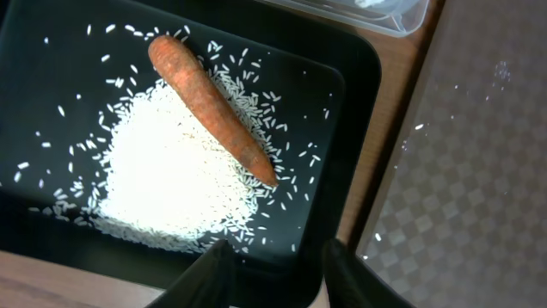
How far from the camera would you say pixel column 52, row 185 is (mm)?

197 millimeters

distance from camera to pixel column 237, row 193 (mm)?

208 millimeters

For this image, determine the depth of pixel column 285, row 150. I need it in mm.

212 millimeters

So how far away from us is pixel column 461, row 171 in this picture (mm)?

225 millimeters

